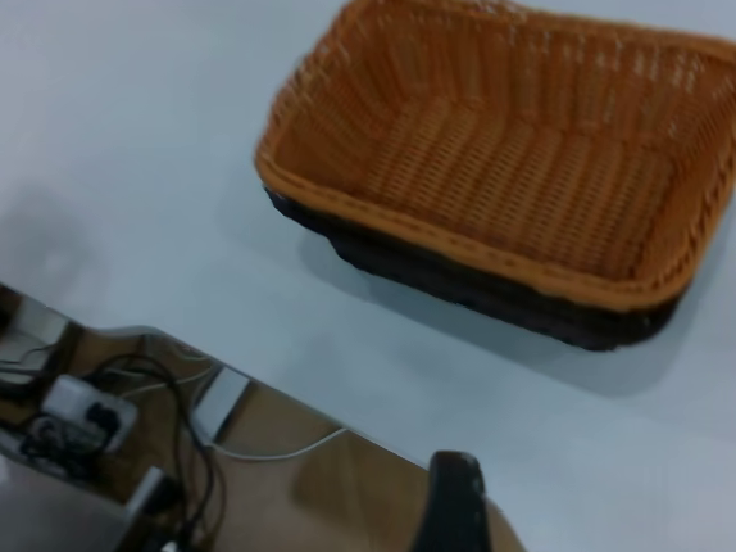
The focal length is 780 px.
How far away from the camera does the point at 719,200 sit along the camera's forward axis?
441 mm

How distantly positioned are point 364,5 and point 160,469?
113.1cm

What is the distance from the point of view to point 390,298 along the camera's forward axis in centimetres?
61.6

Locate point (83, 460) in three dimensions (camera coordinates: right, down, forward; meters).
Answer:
(-0.542, 0.352, 1.494)

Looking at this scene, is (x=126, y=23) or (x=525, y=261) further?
(x=126, y=23)

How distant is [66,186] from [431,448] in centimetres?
43.1

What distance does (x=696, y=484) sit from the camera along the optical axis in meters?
0.507

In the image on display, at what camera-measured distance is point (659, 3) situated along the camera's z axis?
2.253 feet

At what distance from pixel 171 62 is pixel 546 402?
49.9cm

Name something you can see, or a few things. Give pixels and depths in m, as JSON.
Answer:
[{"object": "brown basket", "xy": [516, 158], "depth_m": 0.595}, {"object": "power strip", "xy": [80, 421], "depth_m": 1.468}]

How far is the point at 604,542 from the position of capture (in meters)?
0.503

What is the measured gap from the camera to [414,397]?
1.885ft

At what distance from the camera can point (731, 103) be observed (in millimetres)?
494

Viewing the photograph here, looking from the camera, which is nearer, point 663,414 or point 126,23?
point 663,414

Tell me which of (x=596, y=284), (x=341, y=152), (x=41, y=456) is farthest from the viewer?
(x=41, y=456)

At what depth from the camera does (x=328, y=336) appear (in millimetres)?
612

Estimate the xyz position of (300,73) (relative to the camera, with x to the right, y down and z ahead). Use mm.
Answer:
(-48, -144, 562)

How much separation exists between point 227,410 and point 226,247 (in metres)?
0.875
